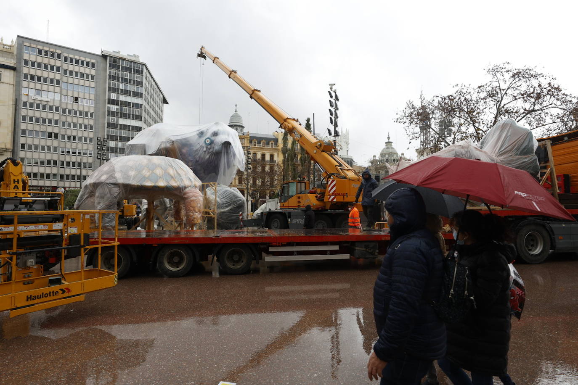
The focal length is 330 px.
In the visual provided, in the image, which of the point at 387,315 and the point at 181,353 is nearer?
the point at 387,315

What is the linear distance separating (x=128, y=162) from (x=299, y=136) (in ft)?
31.4

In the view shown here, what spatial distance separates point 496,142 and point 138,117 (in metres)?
77.3

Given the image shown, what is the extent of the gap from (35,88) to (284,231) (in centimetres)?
7707

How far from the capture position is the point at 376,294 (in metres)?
2.26

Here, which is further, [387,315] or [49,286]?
[49,286]

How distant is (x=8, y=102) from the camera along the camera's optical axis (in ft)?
205

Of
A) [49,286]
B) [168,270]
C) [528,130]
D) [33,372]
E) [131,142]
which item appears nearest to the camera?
[33,372]

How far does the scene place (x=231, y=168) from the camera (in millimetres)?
20531

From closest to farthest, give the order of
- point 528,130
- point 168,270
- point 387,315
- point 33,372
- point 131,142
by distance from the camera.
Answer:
point 387,315, point 33,372, point 168,270, point 528,130, point 131,142

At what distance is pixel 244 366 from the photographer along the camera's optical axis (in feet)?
11.6

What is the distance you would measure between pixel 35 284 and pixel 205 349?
296 cm

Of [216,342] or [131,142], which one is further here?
[131,142]

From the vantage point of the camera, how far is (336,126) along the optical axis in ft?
61.3

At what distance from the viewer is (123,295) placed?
6.26m

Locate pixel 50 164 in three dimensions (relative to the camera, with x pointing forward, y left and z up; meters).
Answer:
(66.56, 47.55, 5.50)

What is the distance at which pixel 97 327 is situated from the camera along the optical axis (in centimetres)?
467

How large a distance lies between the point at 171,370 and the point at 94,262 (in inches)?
186

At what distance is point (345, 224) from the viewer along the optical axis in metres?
15.4

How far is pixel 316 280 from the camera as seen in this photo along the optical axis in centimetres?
754

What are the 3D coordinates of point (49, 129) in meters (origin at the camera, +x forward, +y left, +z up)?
(66.50, 47.76, 12.62)

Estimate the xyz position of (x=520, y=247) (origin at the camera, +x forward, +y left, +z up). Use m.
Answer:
(9.52, -6.61, -1.57)

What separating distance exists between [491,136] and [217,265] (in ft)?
29.5
